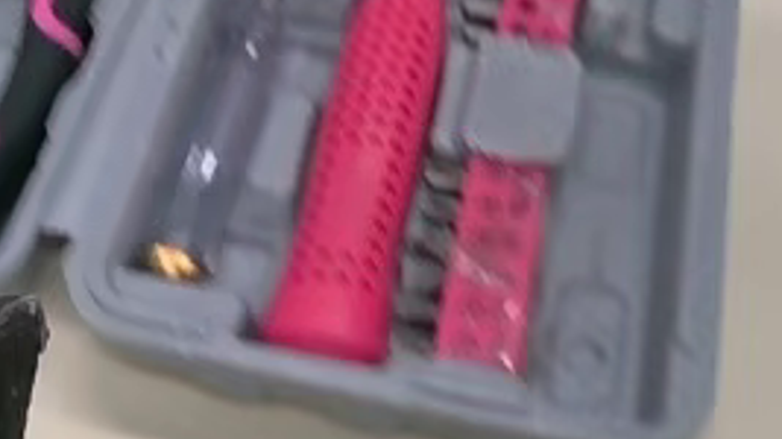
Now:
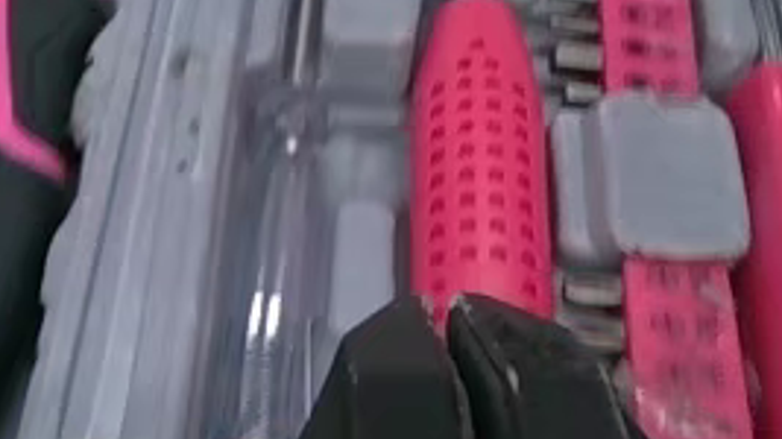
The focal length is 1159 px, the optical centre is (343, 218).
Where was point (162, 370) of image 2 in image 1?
[116, 186]
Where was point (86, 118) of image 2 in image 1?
[99, 12]
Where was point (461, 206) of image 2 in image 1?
[354, 103]
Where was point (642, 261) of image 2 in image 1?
[483, 159]
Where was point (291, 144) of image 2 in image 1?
[249, 48]
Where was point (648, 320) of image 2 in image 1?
[476, 200]
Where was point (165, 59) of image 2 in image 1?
out of view
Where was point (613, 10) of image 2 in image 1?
out of view
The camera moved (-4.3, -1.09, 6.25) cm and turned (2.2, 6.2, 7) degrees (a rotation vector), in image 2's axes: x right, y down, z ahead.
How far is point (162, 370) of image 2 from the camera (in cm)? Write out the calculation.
Same point in image 1: (116, 186)
Lens distortion: small
Corrected for the turn = (116, 186) rotated by (-2.2, -6.2, -7) degrees = (-17, 267)
Shift in x = -17 − 162 = -179 px
Pixels from centre = -17 − 343 = -360 px
Depth = (focal length × move right − pixels from centre × move ahead) / shift = (1159 × (-4.3) − (-360) × 6.25) / (-179) = (-4983.7 − (-2250)) / (-179) = -2733.7 / (-179) = 15.3 cm
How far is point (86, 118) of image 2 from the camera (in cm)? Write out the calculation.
Same point in image 1: (99, 12)
Lens distortion: small
Corrected for the turn = (99, 12) rotated by (-2.2, -6.2, -7) degrees = (-55, 92)
Shift in x = -55 − 86 = -141 px
Pixels from centre = -55 − 343 = -398 px
Depth = (focal length × move right − pixels from centre × move ahead) / shift = (1159 × (-4.3) − (-398) × 6.25) / (-141) = (-4983.7 − (-2487.5)) / (-141) = -2496.2 / (-141) = 17.7 cm
